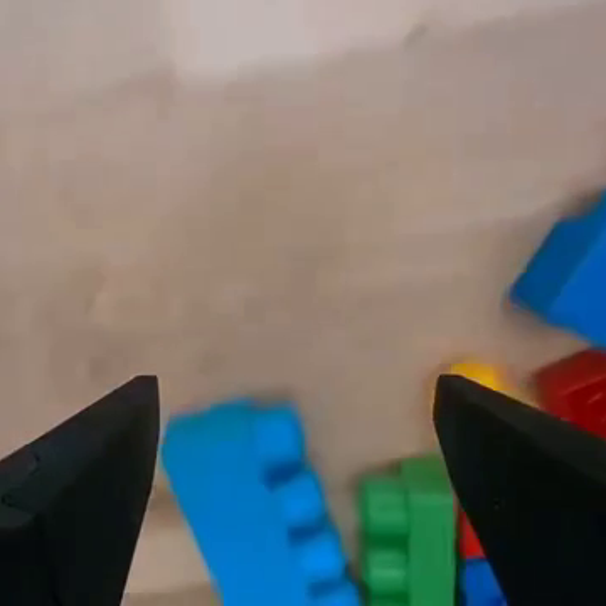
To centre the green block @ [403, 497] by extending the frame, which side should I extend, left or right? Format: JSON Answer: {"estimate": "right"}
Reading across the image the way English is read, which one comes earlier, the small red single-stud cube @ [586, 388] or the blue block @ [243, 477]? Format: JSON Answer: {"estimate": "the blue block"}
To make the blue block @ [243, 477] bump the green block @ [403, 497] by a sideways shove, should the shove go leftward or rightward, as the camera sees it? Format: JSON Answer: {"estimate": "rightward"}
